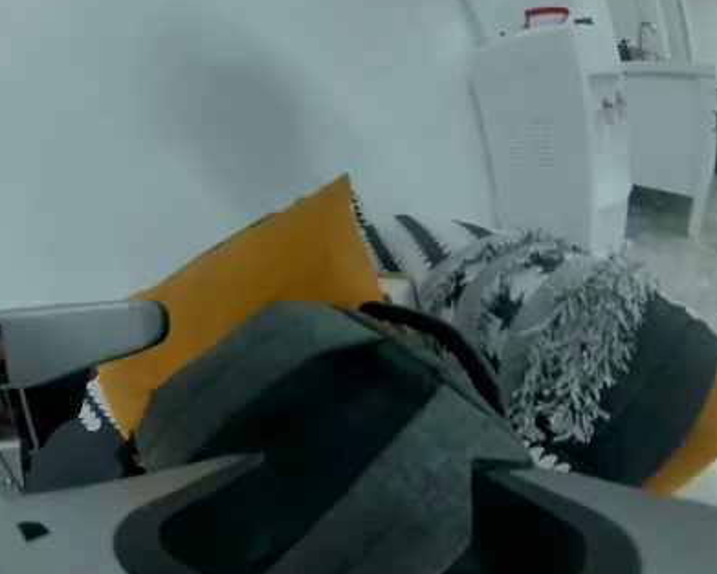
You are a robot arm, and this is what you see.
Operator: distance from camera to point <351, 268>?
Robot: Approx. 338 millimeters
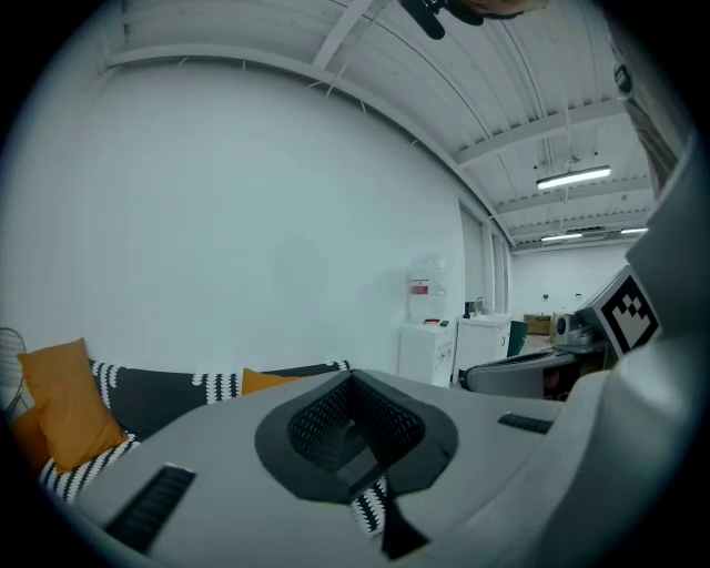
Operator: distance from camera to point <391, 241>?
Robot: Approx. 1216 millimeters
